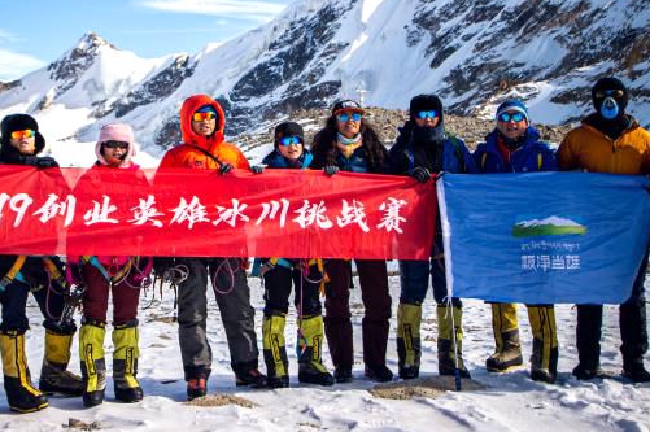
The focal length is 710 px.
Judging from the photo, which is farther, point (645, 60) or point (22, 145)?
point (645, 60)

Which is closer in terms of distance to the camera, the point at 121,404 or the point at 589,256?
the point at 121,404

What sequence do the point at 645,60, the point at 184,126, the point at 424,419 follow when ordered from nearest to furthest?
the point at 424,419 < the point at 184,126 < the point at 645,60

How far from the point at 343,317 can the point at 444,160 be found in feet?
5.74

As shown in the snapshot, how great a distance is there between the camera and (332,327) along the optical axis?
6.67 metres

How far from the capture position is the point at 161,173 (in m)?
6.20

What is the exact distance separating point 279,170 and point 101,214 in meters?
1.65

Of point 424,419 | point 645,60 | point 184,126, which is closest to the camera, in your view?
point 424,419

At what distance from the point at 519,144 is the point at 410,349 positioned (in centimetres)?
217

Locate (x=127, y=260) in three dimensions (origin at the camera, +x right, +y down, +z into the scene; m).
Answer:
(-1.66, 0.38, 5.88)

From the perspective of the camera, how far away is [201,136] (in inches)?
249

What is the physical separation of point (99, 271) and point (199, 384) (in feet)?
4.02

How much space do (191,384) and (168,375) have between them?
3.98 ft

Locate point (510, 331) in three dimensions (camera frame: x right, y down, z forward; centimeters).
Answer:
(164, 103, 699)

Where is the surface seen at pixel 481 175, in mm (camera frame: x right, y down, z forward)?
(1397, -384, 6858)

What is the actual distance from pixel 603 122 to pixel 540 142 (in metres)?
0.55

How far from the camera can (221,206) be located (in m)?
6.37

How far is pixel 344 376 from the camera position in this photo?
6.62 meters

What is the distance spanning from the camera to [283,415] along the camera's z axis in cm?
538

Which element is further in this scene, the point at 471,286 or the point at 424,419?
the point at 471,286

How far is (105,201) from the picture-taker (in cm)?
599

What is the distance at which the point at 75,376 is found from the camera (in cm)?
597

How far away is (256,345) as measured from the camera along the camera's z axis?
6.34m
